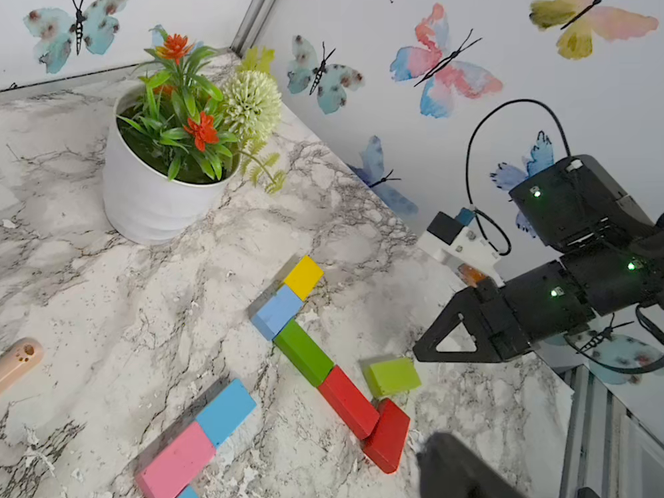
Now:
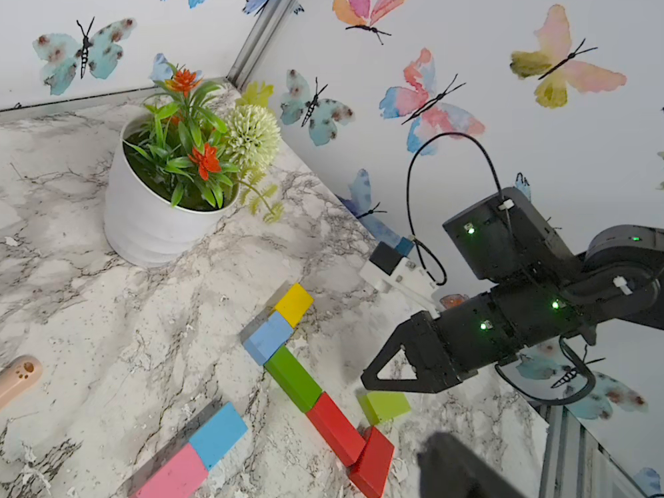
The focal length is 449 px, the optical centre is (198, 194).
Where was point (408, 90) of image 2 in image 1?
[420, 49]
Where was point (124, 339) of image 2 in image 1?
[127, 318]
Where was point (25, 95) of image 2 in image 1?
[19, 75]
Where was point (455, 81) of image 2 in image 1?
[470, 36]
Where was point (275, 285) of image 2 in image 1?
[284, 258]
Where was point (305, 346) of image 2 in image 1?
[315, 319]
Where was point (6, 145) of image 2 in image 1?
[1, 126]
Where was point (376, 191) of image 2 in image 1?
[389, 158]
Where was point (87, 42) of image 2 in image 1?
[80, 16]
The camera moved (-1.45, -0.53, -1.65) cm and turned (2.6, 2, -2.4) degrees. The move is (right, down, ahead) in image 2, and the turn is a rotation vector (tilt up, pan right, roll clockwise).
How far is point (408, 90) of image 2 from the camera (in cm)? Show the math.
Match in image 1: (420, 49)
Lens distortion: small, but non-square pixels can throw off triangulation
Estimated depth ≈ 72.7 cm
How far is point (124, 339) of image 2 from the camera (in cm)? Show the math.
Match in image 1: (127, 318)
Lens distortion: small, but non-square pixels can throw off triangulation
Estimated depth ≈ 42.6 cm
